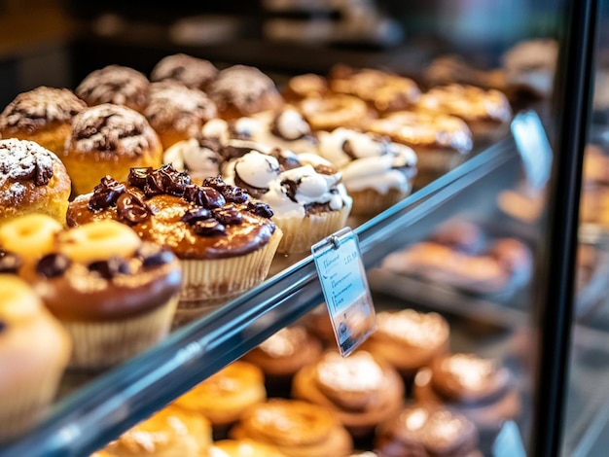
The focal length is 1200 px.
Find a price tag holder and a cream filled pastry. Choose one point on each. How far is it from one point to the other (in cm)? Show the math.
Price tag holder: pixel (345, 289), depth: about 62.1 cm
Cream filled pastry: pixel (296, 194), depth: about 65.3 cm
Gap across the image: about 5.6 cm
Depth gap = 65.3 - 62.1 = 3.2 cm
Straight-line distance = sqrt(gap across the image^2 + depth gap^2) = sqrt(5.6^2 + 3.2^2) = 6.4 cm
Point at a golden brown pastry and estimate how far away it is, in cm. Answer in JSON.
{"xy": [190, 227], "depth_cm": 57.9}
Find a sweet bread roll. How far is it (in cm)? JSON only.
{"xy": [352, 390], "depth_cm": 97.5}
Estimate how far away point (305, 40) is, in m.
1.214
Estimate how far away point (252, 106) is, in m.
0.837
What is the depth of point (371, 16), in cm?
120.2
